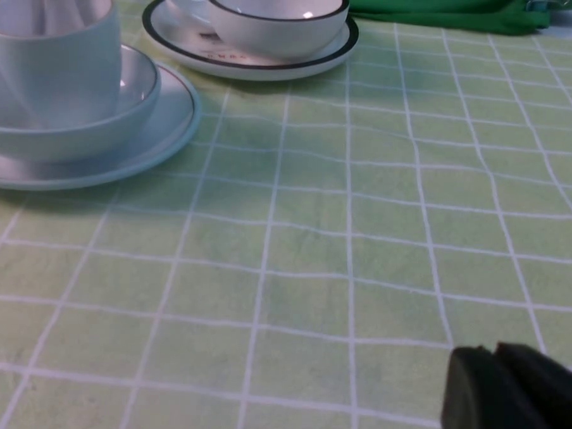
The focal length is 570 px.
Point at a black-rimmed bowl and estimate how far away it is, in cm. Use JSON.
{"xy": [277, 25], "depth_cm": 41.9}
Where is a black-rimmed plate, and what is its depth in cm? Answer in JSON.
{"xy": [271, 69], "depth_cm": 44.7}
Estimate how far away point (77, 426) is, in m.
0.235
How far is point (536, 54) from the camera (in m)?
0.563
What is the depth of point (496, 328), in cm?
29.3
